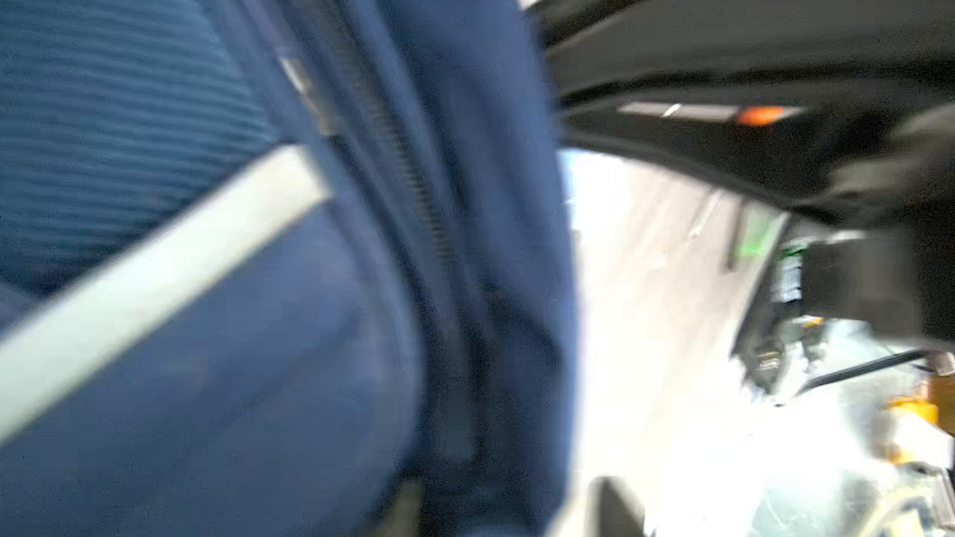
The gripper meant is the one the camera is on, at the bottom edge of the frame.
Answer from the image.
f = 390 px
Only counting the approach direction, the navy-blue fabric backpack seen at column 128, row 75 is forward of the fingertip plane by 0.9cm.
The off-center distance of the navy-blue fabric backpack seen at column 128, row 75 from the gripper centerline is 5.8cm left.
